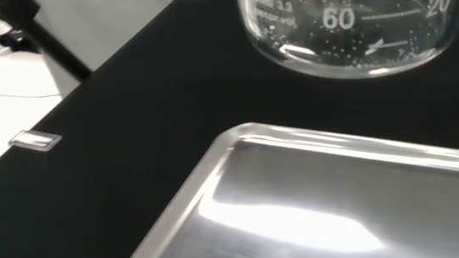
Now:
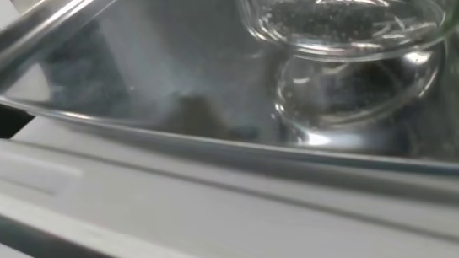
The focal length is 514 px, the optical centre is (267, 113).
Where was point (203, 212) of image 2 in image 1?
out of view
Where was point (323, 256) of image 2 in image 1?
out of view
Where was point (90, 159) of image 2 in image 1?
out of view
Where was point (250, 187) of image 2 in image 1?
out of view
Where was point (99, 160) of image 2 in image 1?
out of view
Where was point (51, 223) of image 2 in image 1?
out of view
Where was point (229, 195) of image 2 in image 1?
out of view
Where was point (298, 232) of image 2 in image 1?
out of view
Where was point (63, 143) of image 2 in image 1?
out of view
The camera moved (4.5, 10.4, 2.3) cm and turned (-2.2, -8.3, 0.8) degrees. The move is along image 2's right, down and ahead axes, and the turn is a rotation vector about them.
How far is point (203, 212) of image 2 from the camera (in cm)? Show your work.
Same point in image 1: out of view, so can't triangulate
Estimated depth: about 11.0 cm
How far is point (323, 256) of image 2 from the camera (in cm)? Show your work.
Same point in image 1: out of view, so can't triangulate
Estimated depth: about 9.4 cm
